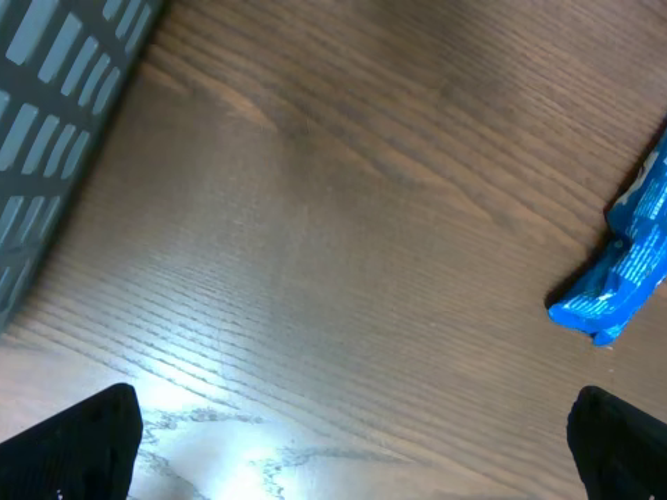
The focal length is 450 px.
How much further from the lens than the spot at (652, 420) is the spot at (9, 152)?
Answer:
11.3 cm
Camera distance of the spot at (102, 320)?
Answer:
28.4 cm
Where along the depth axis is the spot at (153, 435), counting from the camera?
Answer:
29.2 cm
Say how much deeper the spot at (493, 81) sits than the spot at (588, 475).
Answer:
22.1 cm
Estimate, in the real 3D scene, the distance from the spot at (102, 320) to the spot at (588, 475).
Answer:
27.6 cm
